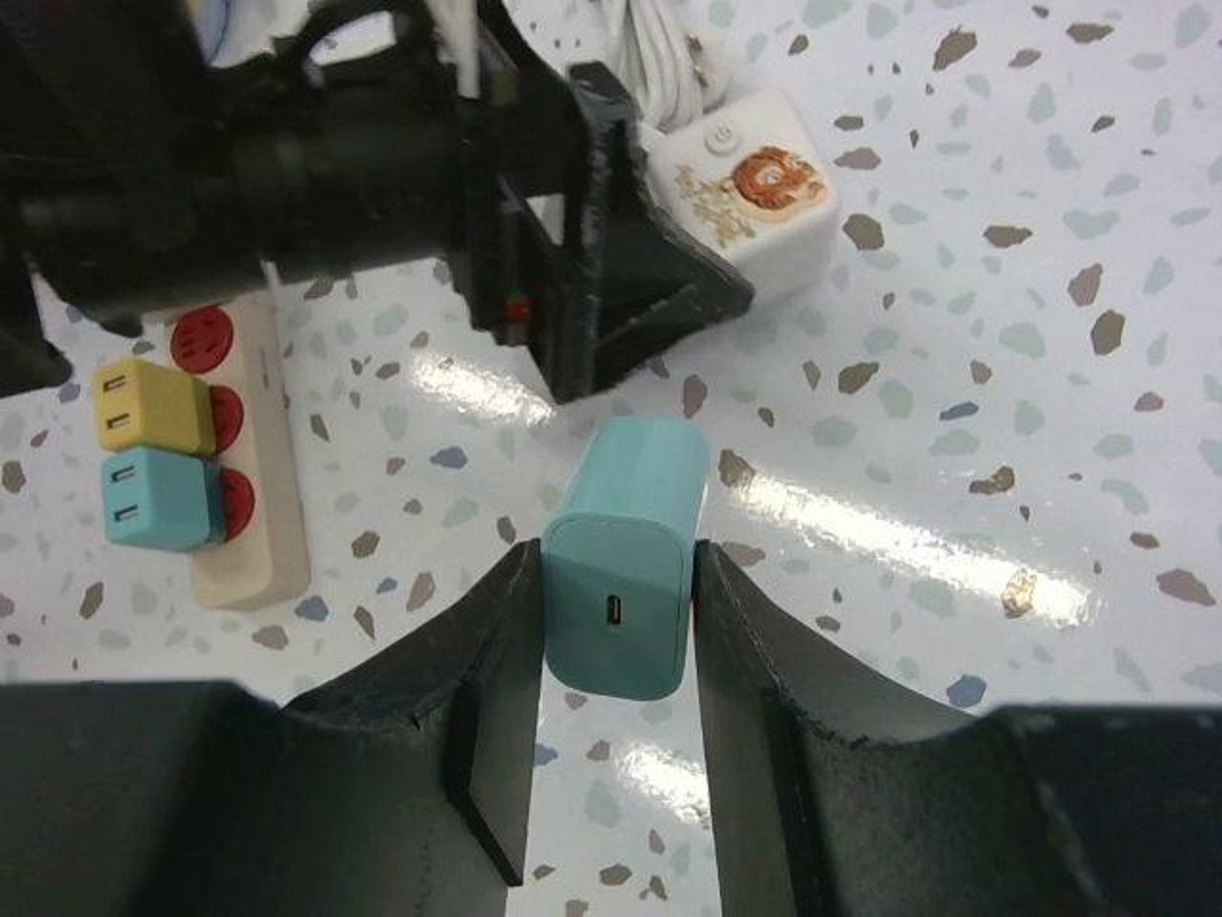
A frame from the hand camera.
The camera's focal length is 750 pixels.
Could you figure out which of the yellow plug near <155, 405> and the light blue plug near <621, 533> is farther away?

the yellow plug

Width of the light blue plug near <621, 533> please.

2.6 centimetres

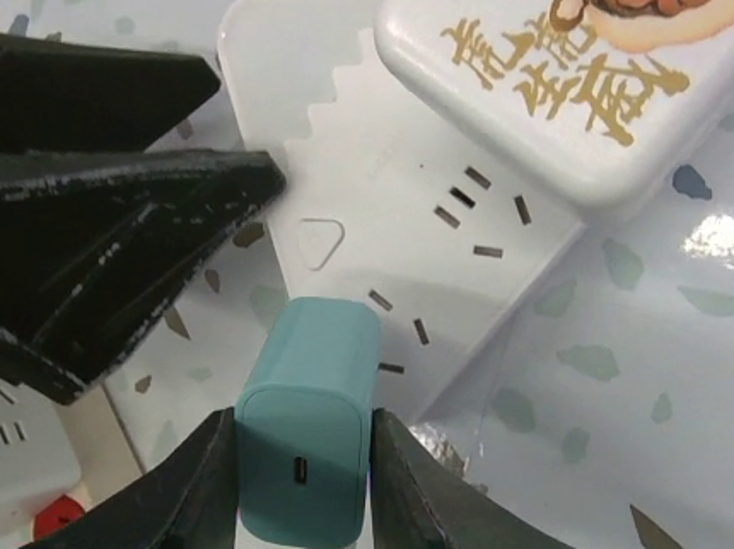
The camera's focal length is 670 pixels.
Could you figure out which of the teal plug and the white power strip near <396, 217> is farther away?

the white power strip

Width of the teal plug please.

2.6 centimetres

